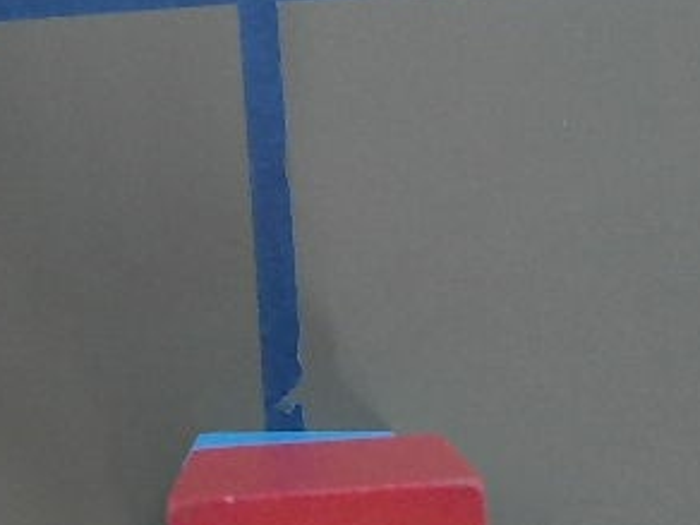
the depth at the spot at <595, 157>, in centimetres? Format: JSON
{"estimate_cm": 27.9}
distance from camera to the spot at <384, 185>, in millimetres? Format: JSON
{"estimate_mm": 277}
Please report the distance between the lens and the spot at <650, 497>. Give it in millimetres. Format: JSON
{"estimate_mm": 280}
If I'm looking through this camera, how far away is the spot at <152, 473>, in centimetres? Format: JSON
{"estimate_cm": 27.6}
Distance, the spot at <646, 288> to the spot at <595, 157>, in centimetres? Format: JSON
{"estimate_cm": 3.5}
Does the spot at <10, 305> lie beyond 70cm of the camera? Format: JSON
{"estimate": false}
